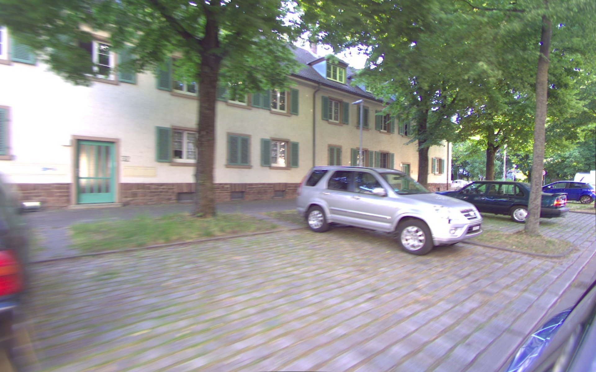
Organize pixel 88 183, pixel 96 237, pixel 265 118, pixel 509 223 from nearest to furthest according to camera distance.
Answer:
pixel 96 237 < pixel 509 223 < pixel 88 183 < pixel 265 118

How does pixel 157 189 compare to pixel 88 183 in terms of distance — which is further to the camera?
pixel 157 189

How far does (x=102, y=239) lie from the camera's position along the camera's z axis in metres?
5.73

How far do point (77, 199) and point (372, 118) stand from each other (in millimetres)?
17443

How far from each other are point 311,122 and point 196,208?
1067 cm

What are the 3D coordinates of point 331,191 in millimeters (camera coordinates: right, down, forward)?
(903, 205, 7505)

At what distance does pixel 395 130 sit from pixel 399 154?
1.82m

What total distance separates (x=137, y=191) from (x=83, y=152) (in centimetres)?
215

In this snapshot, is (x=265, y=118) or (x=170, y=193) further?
(x=265, y=118)

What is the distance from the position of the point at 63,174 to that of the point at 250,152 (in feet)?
24.1

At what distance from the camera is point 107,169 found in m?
11.2

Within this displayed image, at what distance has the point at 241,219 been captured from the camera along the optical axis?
846 cm

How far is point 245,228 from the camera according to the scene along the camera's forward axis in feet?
24.9

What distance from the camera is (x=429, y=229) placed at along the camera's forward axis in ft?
18.7

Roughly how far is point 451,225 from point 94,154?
11488 millimetres

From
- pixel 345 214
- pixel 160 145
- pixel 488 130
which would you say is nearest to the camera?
pixel 345 214

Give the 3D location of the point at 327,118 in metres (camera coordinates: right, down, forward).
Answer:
(1.99, -3.66, 18.41)

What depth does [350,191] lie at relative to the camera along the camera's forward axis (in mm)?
7043

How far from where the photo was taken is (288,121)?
16.5 m

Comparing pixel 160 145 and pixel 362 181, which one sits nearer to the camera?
pixel 362 181

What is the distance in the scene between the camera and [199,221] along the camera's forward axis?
7.71m

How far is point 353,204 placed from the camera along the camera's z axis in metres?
6.95

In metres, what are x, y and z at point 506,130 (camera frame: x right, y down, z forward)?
(13.97, -3.29, 20.28)
